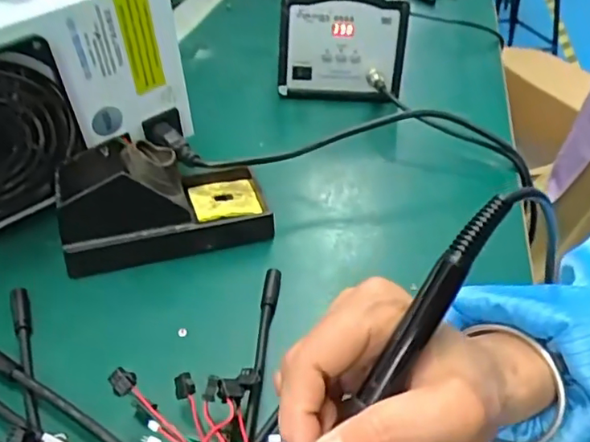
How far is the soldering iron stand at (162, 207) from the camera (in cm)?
41.8
